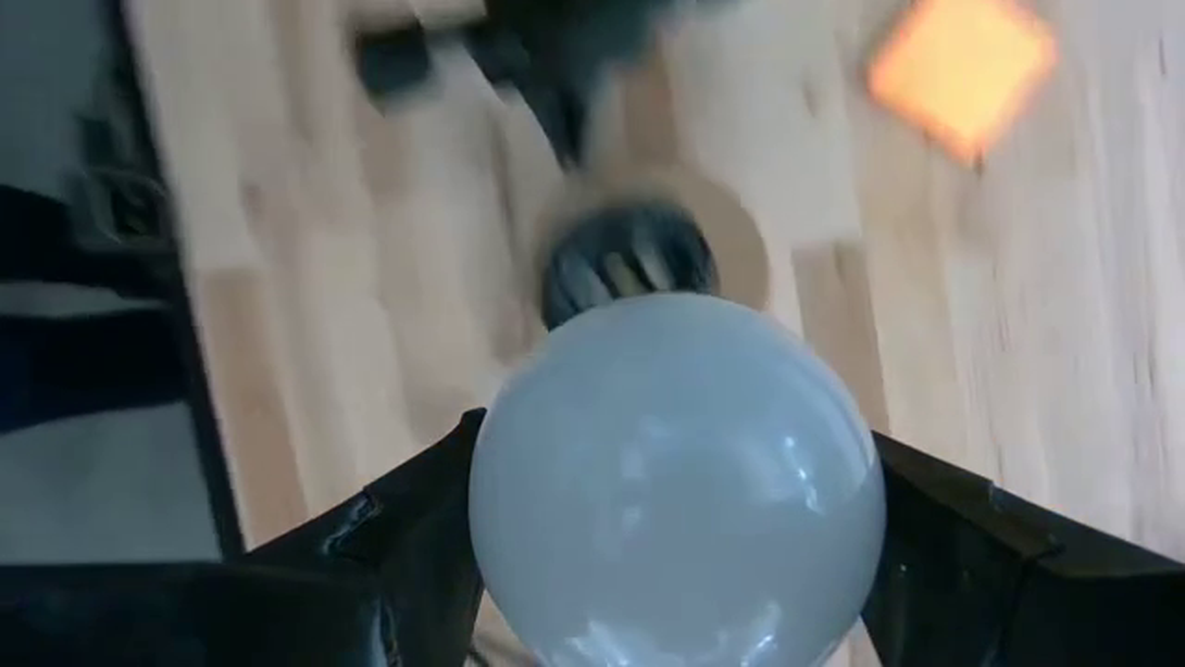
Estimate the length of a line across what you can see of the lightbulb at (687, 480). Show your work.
Physical span ≈ 5.5 cm
Edges: (471, 480), (882, 480)
Span in pixels = 882 - 471 = 411 px
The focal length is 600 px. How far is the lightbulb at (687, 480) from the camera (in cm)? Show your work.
Depth = focal length × physical span / span in pixels = 600 × 5.5 / 411 = 8.0 cm
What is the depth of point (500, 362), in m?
0.395
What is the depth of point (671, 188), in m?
0.356
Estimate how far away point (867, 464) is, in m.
0.080
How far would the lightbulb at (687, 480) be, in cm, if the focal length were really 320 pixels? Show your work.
Depth = focal length × physical span / span in pixels = 320 × 5.5 / 411 = 4.3 cm
